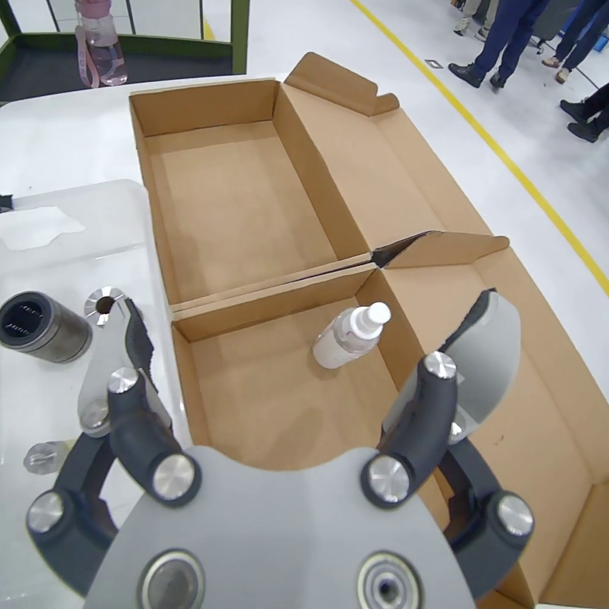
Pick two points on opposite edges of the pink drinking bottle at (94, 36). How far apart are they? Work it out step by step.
Actual span ≈ 9.7 cm
Endpoints: (76, 40), (116, 32)
Span in the image = √((116 - 76)² + (40 - 32)²) = 41 px
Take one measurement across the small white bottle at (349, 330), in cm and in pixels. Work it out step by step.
Actual span ≈ 4.0 cm
Endpoints: (336, 316), (368, 352)
Span in the image = √((368 - 336)² + (352 - 316)²) = 48 px
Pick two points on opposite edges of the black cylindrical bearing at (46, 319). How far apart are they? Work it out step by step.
Actual span ≈ 5.3 cm
Endpoints: (34, 356), (53, 299)
Span in the image = √((53 - 34)² + (356 - 299)²) = 60 px
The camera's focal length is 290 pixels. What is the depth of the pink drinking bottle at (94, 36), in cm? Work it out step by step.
Depth = focal length · actual span / span in the image = 290 · 9.7 / 41 = 68.6 cm
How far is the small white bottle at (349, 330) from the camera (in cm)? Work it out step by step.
Depth = focal length · actual span / span in the image = 290 · 4.0 / 48 = 24.2 cm
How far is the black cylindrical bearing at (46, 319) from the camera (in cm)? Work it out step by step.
Depth = focal length · actual span / span in the image = 290 · 5.3 / 60 = 25.6 cm
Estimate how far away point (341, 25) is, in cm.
196.4
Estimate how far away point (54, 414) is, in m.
0.267
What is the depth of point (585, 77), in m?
2.587
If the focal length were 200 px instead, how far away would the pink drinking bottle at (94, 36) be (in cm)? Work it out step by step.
Depth = focal length · actual span / span in the image = 200 · 9.7 / 41 = 47.3 cm
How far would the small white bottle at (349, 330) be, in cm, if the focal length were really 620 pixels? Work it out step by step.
Depth = focal length · actual span / span in the image = 620 · 4.0 / 48 = 51.7 cm
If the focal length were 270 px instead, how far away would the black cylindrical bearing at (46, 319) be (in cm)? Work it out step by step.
Depth = focal length · actual span / span in the image = 270 · 5.3 / 60 = 23.9 cm
